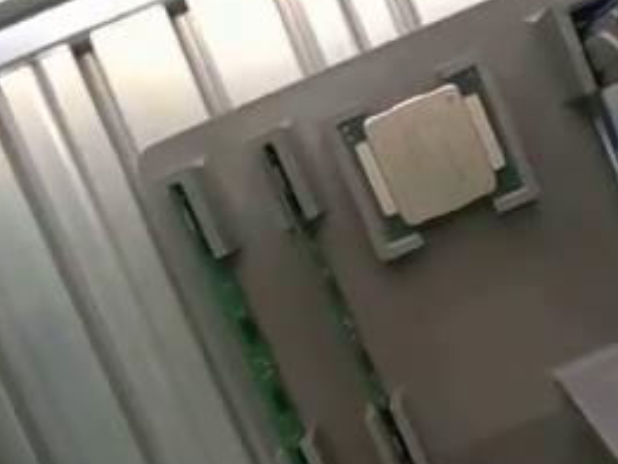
If someone blew on the square silver processor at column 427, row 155 from the side facing the middle of the photo, which way would it drift in the image, left or right?
(1) right
(2) left
Answer: 1
If one arm comes in from the left edge of the photo and another from the right, which arm is farther from the square silver processor, right or left?
(1) left
(2) right
Answer: 1
